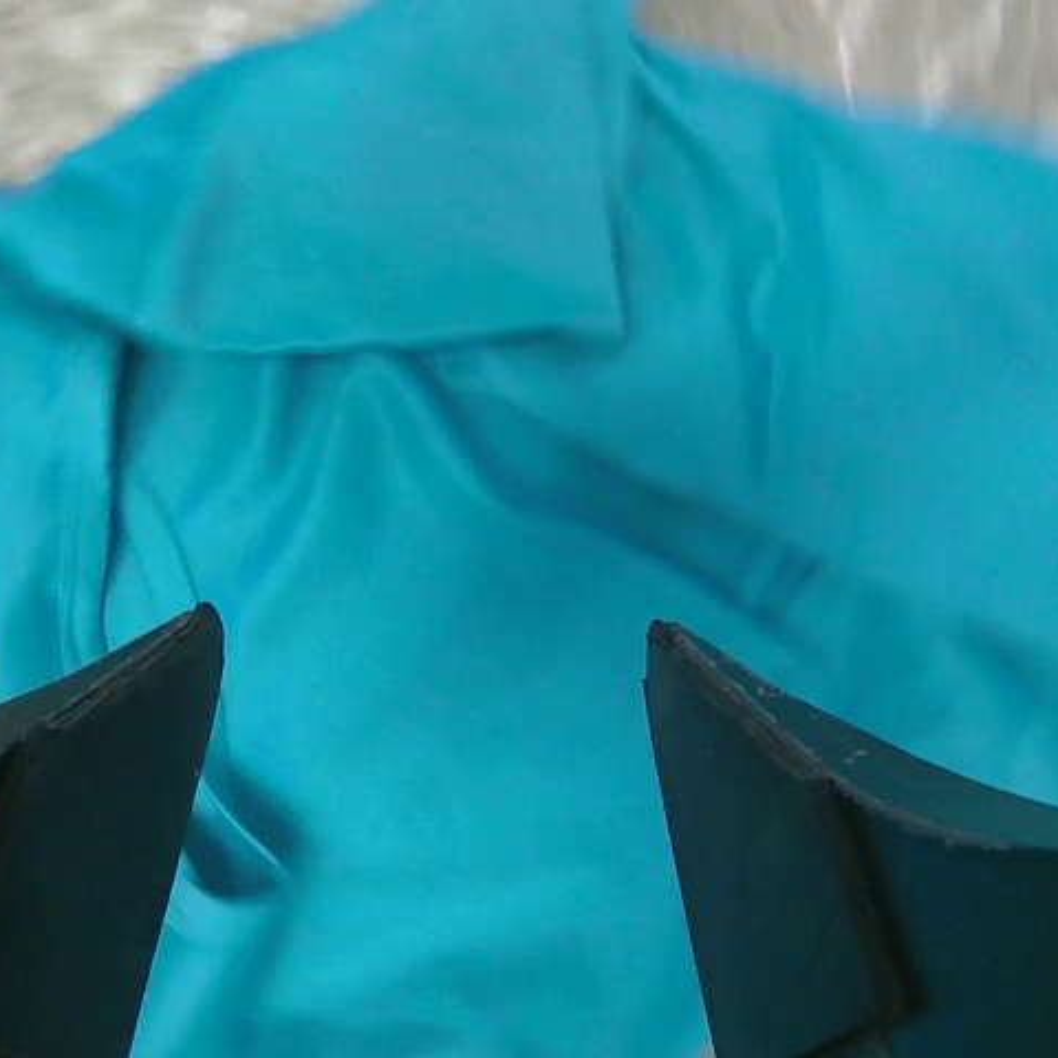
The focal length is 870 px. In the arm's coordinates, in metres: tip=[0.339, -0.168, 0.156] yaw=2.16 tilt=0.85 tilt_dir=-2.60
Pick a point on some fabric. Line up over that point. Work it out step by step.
Fabric: at (466, 340)
Spot straight below the gripper: (431, 576)
Error right in the image ≈ 0.010 m
Error up in the image ≈ 0.072 m
Image right, in the arm's axes = (cos(yaw), sin(yaw)) = (cos(2.16), sin(2.16)) = (-0.556, 0.831)
Image up, in the arm's axes = (-sin(yaw), cos(yaw)) = (-0.831, -0.556)
Move = error right × image right + error up × image up = 0.010 × (-0.556, 0.831) + 0.072 × (-0.831, -0.556) = (-0.065, -0.032) m
Target = tip + move = (0.339, -0.168) + (-0.065, -0.032) = (0.274, -0.200) m
Length of the move = √((-0.065)² + (-0.032)²) = 0.072 m
Lined up before moving (within 0.02 m)? 0.072 ≥ 0.02, so no
